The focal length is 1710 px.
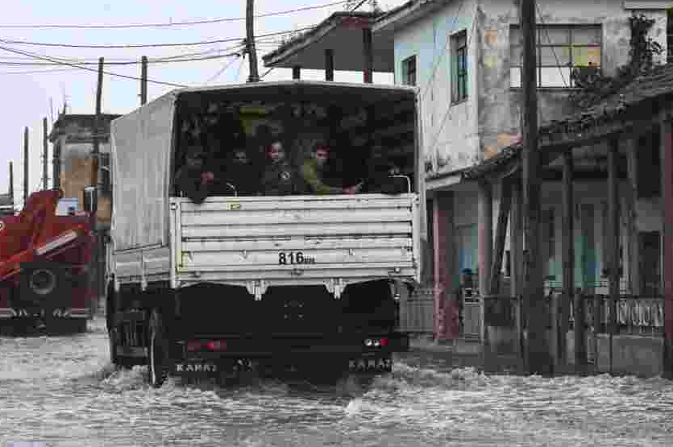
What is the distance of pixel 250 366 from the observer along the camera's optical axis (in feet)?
68.8

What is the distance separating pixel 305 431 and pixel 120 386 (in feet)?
23.8

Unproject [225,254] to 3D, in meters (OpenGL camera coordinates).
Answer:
(-1.28, -0.36, -19.60)

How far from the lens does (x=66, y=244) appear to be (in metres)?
43.1

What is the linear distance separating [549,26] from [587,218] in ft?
13.3

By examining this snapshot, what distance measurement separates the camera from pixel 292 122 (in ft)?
69.7

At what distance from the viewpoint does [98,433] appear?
15448 mm

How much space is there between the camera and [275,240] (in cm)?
1974

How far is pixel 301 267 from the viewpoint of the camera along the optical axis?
778 inches

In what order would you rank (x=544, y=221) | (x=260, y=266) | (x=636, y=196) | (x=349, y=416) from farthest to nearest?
1. (x=544, y=221)
2. (x=636, y=196)
3. (x=260, y=266)
4. (x=349, y=416)

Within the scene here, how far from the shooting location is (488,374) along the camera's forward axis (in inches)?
964

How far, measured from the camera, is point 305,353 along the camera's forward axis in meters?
20.1

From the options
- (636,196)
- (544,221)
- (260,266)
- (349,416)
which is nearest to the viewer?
(349,416)

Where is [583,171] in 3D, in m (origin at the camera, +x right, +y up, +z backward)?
(4.71, 1.00, -32.68)

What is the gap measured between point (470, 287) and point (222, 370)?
1811 centimetres

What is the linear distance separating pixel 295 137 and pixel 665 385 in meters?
5.50

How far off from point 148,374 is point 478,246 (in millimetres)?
16639

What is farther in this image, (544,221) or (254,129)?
(544,221)

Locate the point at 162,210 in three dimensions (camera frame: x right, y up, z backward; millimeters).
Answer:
(-2061, 153, -20196)

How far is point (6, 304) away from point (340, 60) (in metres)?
11.2

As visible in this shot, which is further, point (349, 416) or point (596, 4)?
point (596, 4)

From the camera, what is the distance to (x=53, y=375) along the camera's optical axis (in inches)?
1008
